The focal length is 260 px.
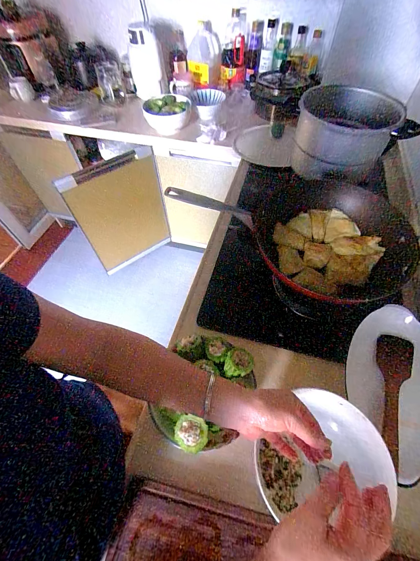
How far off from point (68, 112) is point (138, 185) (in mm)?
403

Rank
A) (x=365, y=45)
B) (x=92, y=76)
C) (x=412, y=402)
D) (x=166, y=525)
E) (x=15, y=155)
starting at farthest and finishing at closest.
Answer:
(x=15, y=155)
(x=92, y=76)
(x=365, y=45)
(x=412, y=402)
(x=166, y=525)

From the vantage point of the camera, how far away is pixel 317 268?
59.5cm

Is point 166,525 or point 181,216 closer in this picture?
point 166,525

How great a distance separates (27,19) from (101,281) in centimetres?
128.7

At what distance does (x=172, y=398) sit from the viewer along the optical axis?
13.15 inches

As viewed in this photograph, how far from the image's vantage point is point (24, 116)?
45.17 inches

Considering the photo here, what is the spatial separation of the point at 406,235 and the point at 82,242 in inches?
66.48

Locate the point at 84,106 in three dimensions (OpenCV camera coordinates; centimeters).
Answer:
(-55.3, -76.5, 114.0)

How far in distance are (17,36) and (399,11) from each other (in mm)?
1443

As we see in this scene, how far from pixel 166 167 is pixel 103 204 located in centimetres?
44.3

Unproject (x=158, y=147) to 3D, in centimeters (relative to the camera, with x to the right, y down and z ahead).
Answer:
(-22.4, -58.0, 112.6)

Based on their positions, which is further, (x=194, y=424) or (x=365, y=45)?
(x=365, y=45)

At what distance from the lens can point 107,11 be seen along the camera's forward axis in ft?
3.578

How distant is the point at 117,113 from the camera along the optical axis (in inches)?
44.88

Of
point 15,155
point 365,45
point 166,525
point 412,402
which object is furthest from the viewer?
point 15,155

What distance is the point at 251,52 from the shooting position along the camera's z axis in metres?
1.252

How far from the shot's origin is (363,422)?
1.333 feet

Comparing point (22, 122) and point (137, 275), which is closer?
point (22, 122)

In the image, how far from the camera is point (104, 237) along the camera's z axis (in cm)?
153.4

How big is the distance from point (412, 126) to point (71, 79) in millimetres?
1340

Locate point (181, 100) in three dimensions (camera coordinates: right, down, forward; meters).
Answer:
(-0.119, -0.757, 1.088)

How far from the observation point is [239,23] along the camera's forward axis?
1.188 m
